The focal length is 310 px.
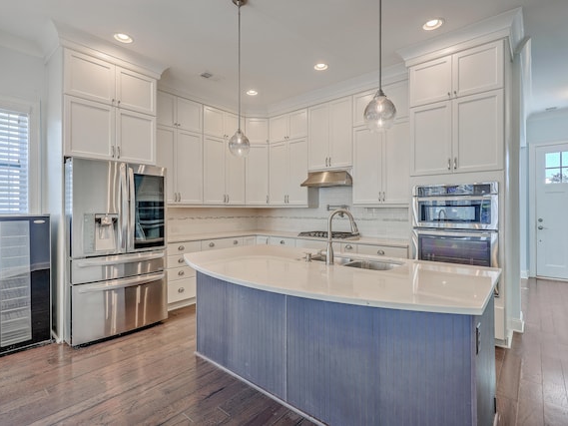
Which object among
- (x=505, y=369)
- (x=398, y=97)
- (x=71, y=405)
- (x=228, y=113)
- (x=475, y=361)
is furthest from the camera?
(x=228, y=113)

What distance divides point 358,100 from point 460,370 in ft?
11.3

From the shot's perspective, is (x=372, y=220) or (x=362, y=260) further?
(x=372, y=220)

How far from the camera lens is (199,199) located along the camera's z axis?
4334 millimetres

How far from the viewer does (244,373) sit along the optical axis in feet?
7.21

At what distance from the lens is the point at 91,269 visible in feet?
9.51

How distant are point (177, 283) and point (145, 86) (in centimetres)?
234

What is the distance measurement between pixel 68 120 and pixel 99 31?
0.87 m

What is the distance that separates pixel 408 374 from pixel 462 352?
0.88 feet

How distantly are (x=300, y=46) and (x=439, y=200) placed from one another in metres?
2.08

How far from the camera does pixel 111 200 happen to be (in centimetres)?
298

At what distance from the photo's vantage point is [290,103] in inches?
185

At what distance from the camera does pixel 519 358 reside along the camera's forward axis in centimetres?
261

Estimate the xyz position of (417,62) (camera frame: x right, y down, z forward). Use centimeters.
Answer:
(137, -155, 316)

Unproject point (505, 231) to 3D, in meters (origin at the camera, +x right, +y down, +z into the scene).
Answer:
(1.94, 0.17, 2.70)

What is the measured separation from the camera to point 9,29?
112 inches

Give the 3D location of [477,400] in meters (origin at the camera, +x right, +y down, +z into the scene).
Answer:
(0.82, 0.80, 1.31)

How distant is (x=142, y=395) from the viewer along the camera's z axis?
209cm

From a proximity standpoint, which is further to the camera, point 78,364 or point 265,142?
point 265,142

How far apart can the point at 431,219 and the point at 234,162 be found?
300cm

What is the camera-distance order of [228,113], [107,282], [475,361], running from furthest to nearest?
1. [228,113]
2. [107,282]
3. [475,361]

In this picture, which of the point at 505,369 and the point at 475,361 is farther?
the point at 505,369

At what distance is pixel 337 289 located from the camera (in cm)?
148
